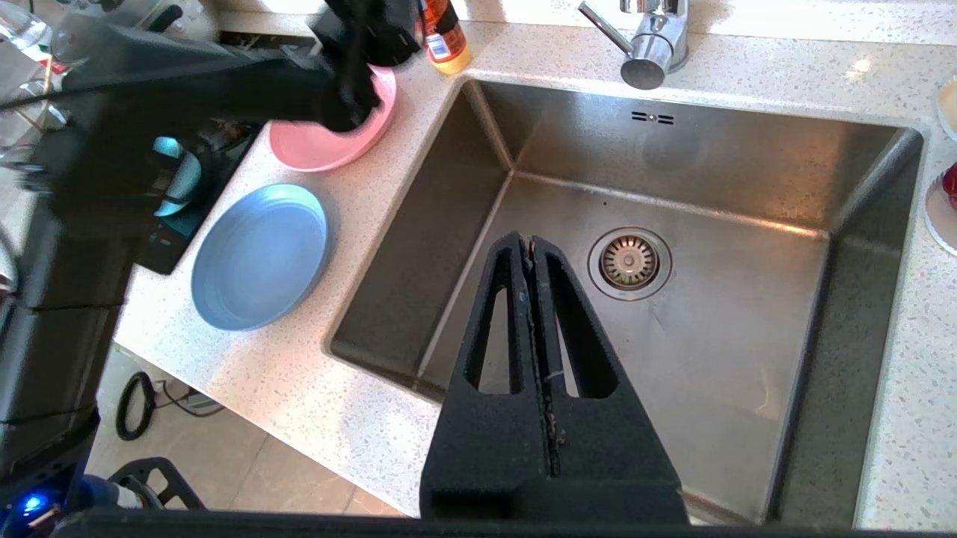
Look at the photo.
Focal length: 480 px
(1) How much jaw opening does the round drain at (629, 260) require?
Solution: ~11.0 cm
